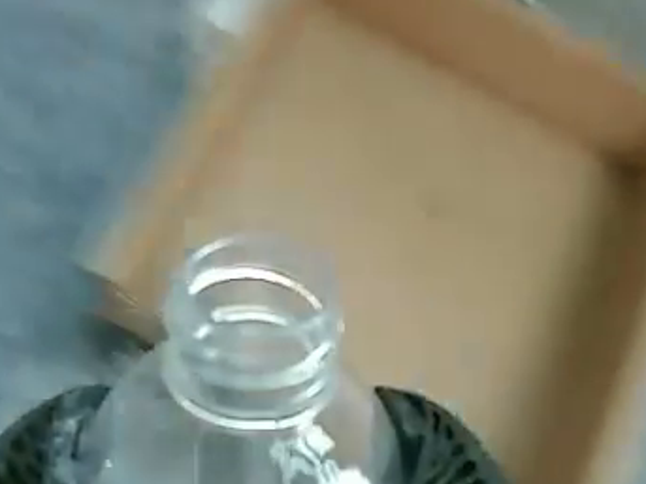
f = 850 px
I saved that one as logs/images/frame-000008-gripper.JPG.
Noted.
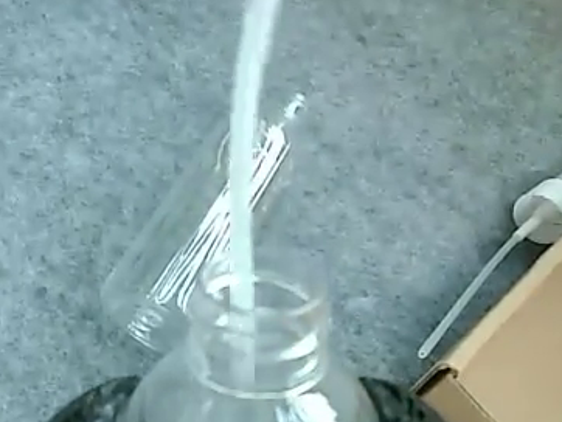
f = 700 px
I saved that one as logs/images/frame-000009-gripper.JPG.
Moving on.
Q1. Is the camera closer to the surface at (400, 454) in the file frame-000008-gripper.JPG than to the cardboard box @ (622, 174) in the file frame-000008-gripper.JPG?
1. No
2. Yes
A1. 2

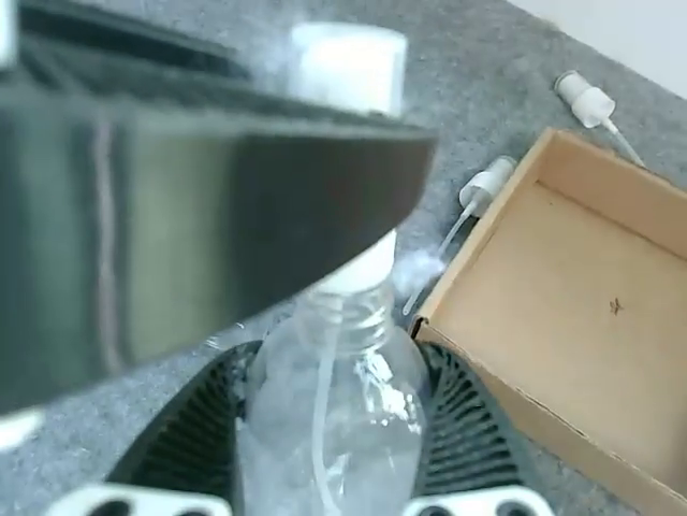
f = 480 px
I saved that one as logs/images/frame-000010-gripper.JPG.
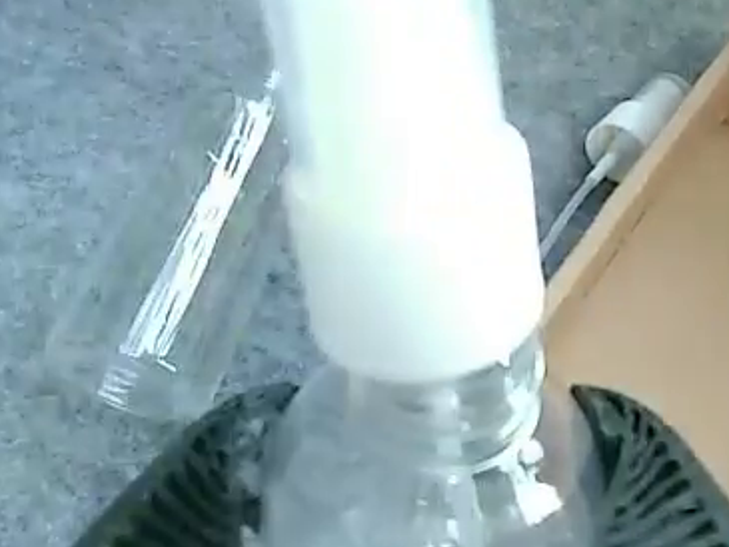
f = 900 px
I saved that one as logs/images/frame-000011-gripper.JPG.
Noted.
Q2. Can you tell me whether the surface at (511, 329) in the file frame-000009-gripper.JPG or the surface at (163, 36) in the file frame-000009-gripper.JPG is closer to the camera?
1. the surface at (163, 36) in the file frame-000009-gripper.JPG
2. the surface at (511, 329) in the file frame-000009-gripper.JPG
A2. 2

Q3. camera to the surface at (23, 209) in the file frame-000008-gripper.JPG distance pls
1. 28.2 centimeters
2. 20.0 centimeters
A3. 1

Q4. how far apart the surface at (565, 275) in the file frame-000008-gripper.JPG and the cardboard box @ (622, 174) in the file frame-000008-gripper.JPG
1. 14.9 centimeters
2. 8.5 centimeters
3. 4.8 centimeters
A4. 3

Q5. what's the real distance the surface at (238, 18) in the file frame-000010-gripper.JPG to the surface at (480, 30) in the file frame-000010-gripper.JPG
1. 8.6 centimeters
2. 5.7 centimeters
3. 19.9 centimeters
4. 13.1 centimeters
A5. 3

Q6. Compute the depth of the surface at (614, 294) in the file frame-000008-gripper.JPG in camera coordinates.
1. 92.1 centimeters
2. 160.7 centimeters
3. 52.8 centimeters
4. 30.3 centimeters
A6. 4

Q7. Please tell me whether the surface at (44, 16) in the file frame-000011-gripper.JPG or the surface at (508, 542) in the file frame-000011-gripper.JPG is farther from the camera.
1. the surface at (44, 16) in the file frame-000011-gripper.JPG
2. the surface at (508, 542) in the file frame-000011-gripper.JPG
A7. 1

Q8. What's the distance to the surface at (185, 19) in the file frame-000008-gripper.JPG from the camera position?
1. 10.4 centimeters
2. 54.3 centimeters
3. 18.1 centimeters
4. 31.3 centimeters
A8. 4

